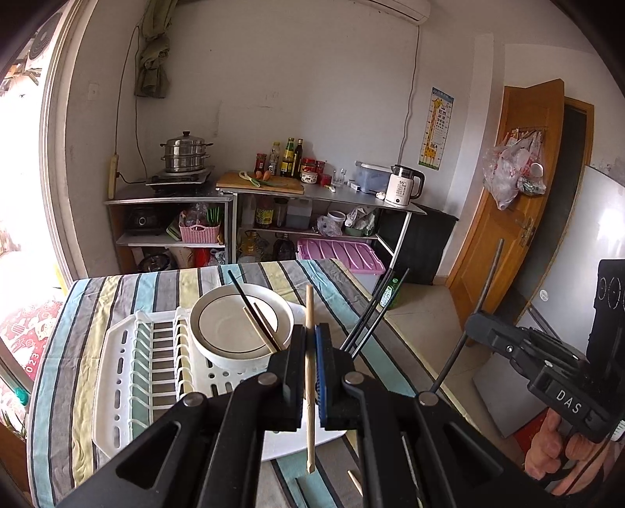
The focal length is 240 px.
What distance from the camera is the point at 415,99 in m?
1.32

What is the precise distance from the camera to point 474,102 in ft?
4.22

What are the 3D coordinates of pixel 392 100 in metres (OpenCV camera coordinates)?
(0.596, -1.190, 1.322)

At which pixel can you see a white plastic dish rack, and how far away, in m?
(129, 375), 0.261 m

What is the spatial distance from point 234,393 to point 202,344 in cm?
25.1

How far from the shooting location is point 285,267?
60.5cm

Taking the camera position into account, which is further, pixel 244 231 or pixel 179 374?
pixel 244 231

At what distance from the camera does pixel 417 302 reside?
1771mm

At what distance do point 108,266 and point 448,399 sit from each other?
1564 millimetres

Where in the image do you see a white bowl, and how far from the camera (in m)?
(242,324), 0.357 m

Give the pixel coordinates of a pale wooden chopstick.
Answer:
[309, 313]

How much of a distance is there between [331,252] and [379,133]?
36.41 inches

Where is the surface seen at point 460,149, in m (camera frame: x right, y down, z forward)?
(1.304, -1.021, 1.570)

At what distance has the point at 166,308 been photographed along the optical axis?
1.355 feet

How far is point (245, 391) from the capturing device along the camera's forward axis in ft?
0.23

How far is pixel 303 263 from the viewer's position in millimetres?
636

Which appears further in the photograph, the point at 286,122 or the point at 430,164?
the point at 430,164

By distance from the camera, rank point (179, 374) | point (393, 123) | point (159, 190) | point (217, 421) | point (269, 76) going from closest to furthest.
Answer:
point (217, 421) < point (179, 374) < point (159, 190) < point (269, 76) < point (393, 123)

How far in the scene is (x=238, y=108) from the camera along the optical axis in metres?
1.22

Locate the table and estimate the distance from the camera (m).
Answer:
(117, 297), 0.397 m

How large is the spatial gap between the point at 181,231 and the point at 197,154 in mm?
418
